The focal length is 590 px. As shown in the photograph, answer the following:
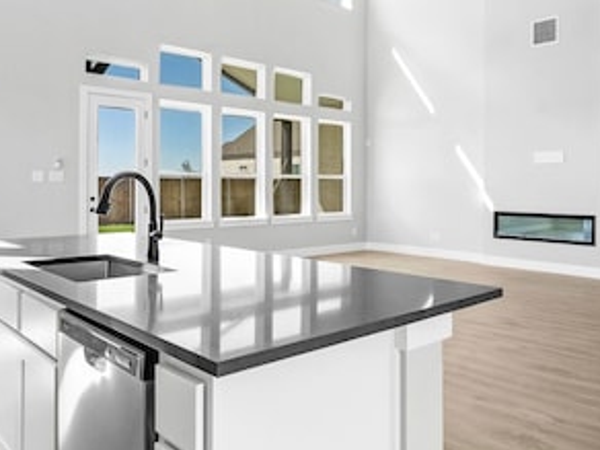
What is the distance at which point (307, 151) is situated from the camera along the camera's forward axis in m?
9.10

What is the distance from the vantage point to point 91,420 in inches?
59.7

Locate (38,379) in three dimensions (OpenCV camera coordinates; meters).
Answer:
(-0.82, 0.47, 1.88)

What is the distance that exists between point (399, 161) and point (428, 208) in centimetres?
92

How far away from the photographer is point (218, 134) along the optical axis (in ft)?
25.7

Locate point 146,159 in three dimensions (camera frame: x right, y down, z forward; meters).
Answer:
(-1.86, -0.82, 7.06)

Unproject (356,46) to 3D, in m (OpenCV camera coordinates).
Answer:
(0.95, -3.03, 9.64)

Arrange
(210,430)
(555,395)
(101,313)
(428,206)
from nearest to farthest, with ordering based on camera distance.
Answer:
(210,430) → (101,313) → (555,395) → (428,206)

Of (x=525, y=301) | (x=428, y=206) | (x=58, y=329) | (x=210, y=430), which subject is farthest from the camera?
(x=428, y=206)

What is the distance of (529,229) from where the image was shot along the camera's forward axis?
7.75 metres

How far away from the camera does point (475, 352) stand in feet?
13.1

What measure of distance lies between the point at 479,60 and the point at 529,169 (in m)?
1.74

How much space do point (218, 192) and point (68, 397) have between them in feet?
20.9

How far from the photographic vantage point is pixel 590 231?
23.4 ft

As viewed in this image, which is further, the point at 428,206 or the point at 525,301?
the point at 428,206

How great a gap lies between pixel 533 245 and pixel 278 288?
6.77m

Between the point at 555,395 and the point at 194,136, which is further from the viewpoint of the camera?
the point at 194,136

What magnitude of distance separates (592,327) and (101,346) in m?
4.30

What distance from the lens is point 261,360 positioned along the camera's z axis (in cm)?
108

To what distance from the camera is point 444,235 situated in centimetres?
882

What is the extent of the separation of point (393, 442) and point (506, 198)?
7.01 metres

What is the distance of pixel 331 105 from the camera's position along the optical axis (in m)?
9.50
